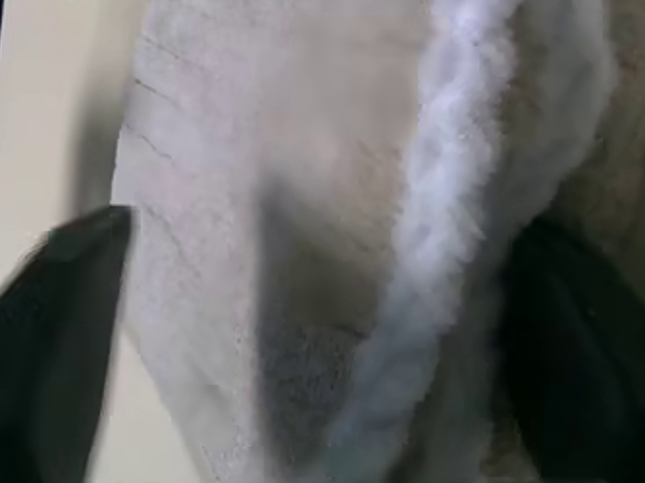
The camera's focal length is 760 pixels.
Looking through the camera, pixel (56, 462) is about 8.1 cm away.
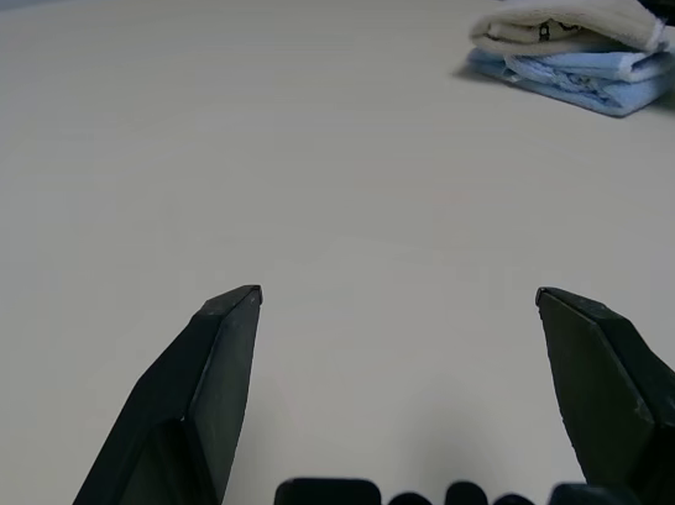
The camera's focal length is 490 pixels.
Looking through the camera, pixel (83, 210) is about 31.5 cm away.
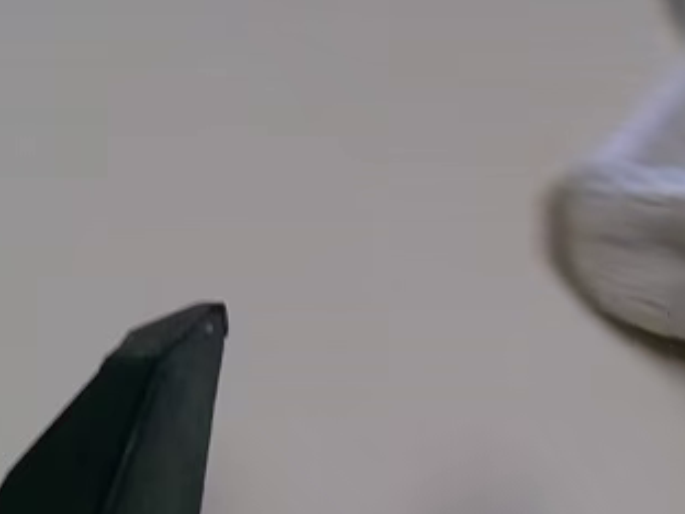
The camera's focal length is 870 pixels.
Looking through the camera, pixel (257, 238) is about 26.5 cm away.
